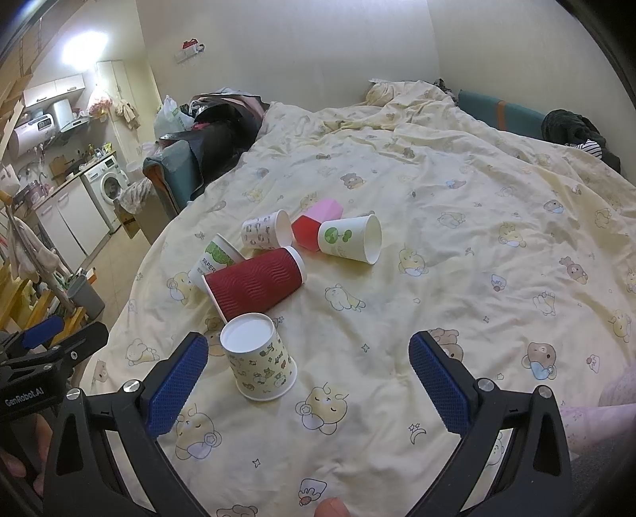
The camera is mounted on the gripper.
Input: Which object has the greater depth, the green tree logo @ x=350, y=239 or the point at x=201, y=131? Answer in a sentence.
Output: The point at x=201, y=131 lies farther out.
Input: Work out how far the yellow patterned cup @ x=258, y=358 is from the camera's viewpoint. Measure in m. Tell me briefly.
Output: Looks like 0.204 meters.
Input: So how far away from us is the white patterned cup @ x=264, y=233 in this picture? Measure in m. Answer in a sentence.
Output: Its depth is about 0.393 meters.
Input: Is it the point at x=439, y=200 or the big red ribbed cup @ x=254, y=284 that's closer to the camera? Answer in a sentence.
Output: Pretty sure it's the big red ribbed cup @ x=254, y=284.
